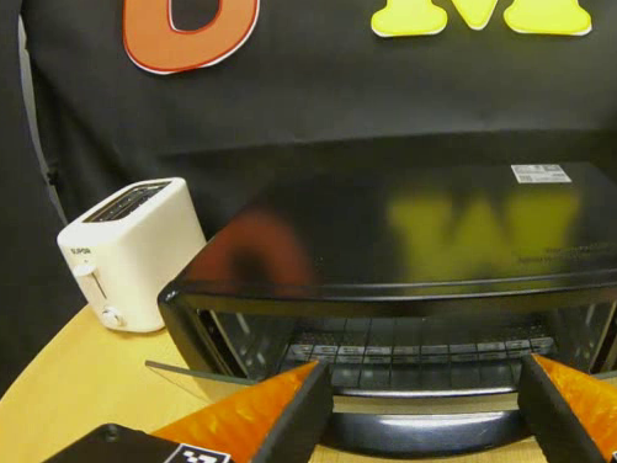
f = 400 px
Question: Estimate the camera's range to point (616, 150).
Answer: 0.443 m

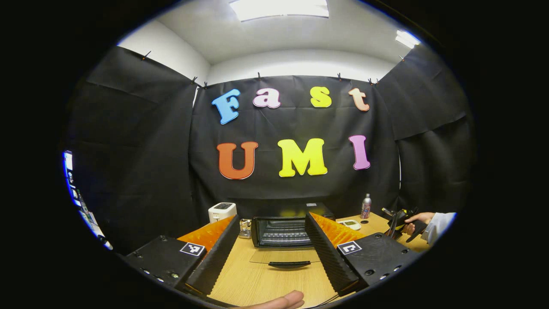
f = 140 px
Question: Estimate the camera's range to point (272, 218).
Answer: 0.451 m

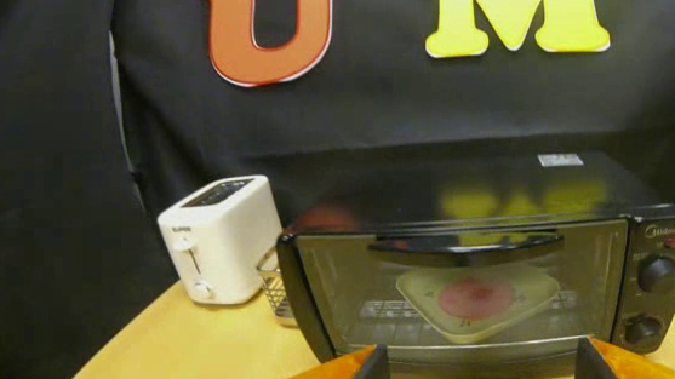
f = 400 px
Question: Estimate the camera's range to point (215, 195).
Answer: 0.563 m

